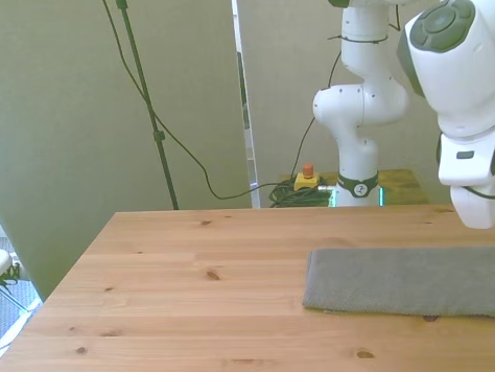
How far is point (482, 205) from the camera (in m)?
0.512
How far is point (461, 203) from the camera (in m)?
0.528
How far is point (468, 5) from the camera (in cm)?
41.9
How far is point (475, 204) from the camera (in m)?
0.517
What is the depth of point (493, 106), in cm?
47.0
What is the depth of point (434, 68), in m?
0.438
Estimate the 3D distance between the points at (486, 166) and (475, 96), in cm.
8.3
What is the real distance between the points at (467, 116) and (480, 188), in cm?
8.9
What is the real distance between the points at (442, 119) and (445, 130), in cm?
1.5
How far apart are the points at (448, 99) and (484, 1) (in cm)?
12.5
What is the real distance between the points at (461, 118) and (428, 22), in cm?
11.2
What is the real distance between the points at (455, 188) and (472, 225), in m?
0.060
